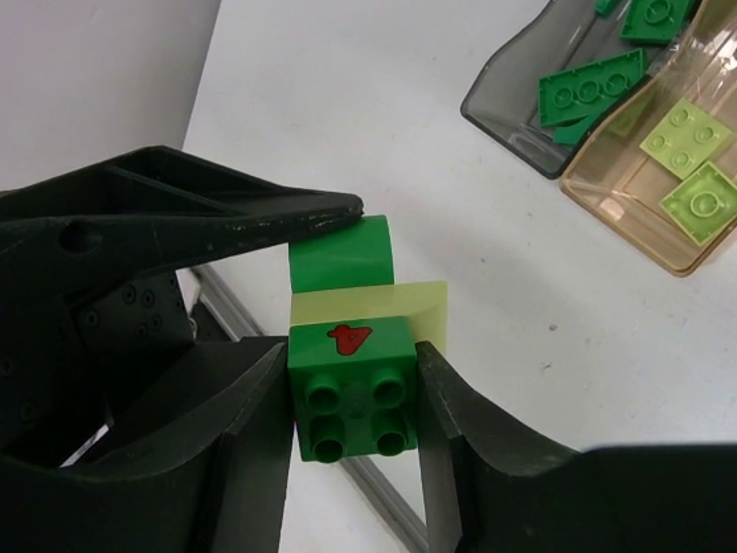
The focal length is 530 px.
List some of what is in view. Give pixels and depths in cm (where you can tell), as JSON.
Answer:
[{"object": "grey bin", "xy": [506, 114], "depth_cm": 33.3}, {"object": "amber bin", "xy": [629, 220]}]

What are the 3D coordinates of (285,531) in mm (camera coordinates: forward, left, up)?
(563, 91, -277)

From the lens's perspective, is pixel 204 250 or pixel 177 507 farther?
pixel 204 250

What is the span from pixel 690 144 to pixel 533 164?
80mm

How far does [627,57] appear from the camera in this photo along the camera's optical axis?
0.299 meters

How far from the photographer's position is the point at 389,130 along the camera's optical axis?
44.0 centimetres

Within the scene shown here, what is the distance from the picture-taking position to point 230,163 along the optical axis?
611mm

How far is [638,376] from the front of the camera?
12.29 inches

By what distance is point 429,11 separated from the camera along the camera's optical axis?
407mm

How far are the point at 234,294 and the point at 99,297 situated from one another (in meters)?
0.458

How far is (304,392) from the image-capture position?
0.417ft

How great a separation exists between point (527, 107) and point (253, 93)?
337 mm

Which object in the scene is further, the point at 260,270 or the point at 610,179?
the point at 260,270

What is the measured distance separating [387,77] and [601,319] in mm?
261

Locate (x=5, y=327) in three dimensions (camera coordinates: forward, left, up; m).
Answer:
(0.136, 0.094, -0.013)

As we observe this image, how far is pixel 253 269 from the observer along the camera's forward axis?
1.931 ft

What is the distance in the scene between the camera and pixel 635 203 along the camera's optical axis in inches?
12.13

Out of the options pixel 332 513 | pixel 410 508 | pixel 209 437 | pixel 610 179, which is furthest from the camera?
pixel 332 513
